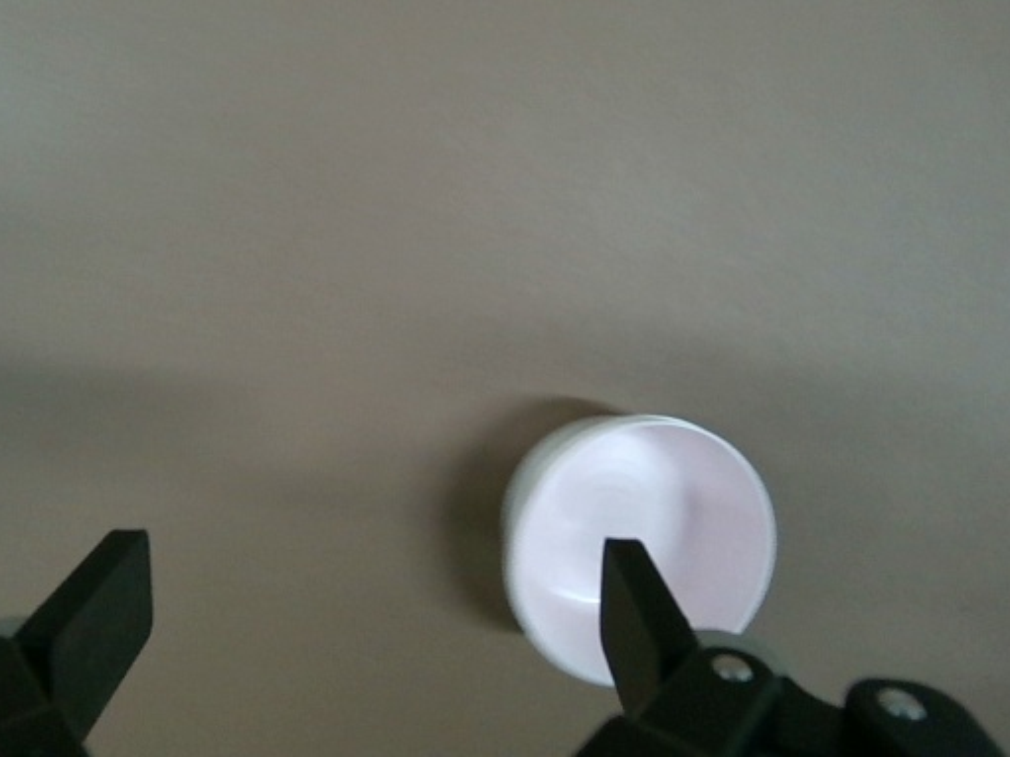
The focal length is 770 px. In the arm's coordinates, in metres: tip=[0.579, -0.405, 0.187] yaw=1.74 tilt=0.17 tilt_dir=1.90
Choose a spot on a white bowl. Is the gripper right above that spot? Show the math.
White bowl: at (649, 479)
Spot straight below the gripper: (335, 404)
Error right in the image ≈ 0.145 m
Error up in the image ≈ -0.041 m
Image right, in the arm's axes = (cos(yaw), sin(yaw)) = (cos(1.74), sin(1.74)) = (-0.168, 0.986)
Image up, in the arm's axes = (-sin(yaw), cos(yaw)) = (-0.986, -0.168)
Move = error right × image right + error up × image up = 0.145 × (-0.168, 0.986) + (-0.041) × (-0.986, -0.168) = (0.016, 0.150) m
Target = tip + move = (0.579, -0.405) + (0.016, 0.150) = (0.595, -0.255) m
Distance to move = √(0.016² + 0.150²) = 0.151 m
Lined up (within 0.02 m)? 0.151 ≥ 0.02, so no
